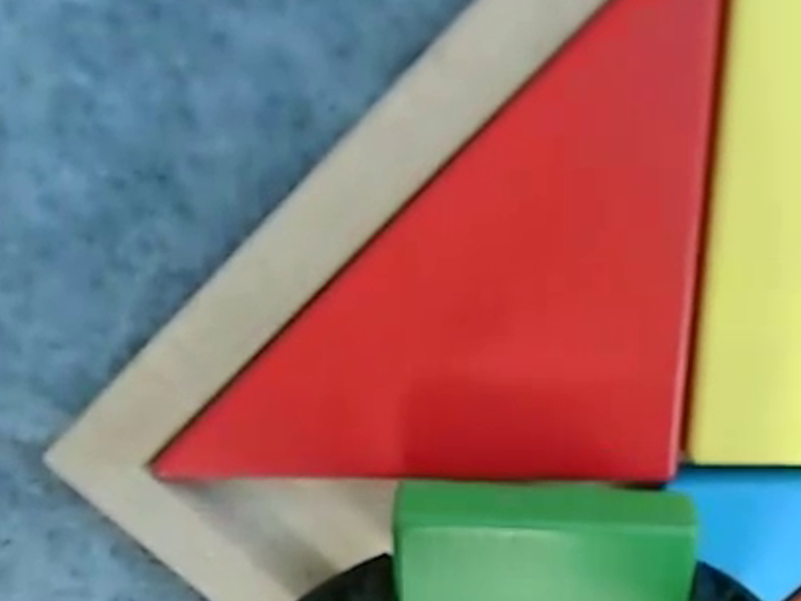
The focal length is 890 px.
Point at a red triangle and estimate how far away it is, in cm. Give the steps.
Location: (501, 341)
Opposite edges: (424, 191), (678, 443)
Size in pixels = sqrt((678 - 424)**2 + (443 - 191)**2) = 358 px
Physical size ~ 4.4 cm
Depth = focal length * physical size / size in pixels = 890 * 4.4 / 358 = 10.9 cm
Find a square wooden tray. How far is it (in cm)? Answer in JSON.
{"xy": [252, 540], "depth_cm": 11.9}
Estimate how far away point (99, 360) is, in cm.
11.5
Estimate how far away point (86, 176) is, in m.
0.107
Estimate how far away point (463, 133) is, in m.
0.099
